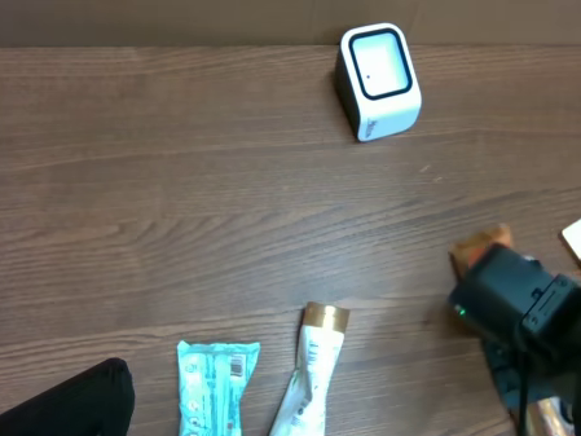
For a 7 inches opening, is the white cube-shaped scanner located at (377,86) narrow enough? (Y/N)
Y
